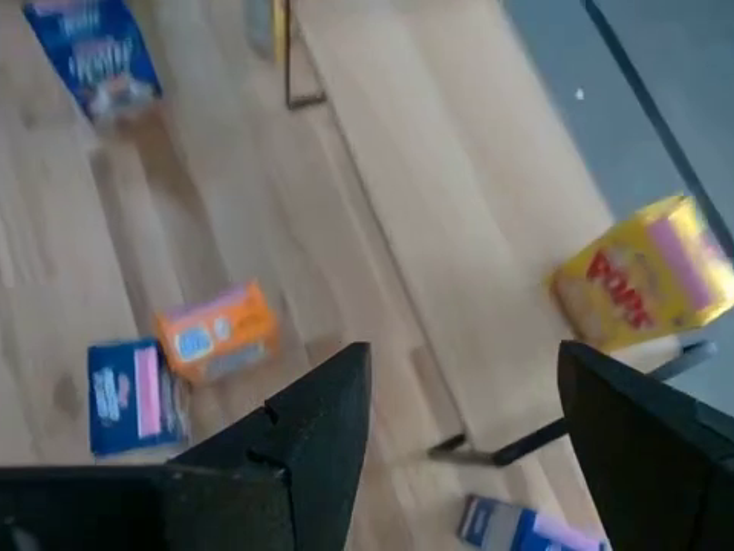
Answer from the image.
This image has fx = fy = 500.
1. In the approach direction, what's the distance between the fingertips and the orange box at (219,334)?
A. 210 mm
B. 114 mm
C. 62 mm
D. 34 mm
A.
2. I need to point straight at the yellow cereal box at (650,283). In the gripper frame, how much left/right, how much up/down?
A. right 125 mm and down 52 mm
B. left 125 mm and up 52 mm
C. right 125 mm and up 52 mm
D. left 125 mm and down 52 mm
A.
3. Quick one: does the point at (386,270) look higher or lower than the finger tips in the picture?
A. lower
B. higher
B.
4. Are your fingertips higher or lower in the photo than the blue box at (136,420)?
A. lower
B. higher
B.
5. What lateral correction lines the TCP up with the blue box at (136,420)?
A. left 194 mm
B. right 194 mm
A.
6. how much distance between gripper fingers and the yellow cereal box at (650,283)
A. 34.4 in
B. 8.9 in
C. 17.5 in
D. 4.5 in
B.
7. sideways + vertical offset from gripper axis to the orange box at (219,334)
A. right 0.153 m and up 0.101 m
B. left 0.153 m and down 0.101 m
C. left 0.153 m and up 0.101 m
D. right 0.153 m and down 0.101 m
B.
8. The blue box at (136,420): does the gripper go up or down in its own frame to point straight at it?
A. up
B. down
B.
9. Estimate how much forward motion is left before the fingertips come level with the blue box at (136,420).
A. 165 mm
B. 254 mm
A.
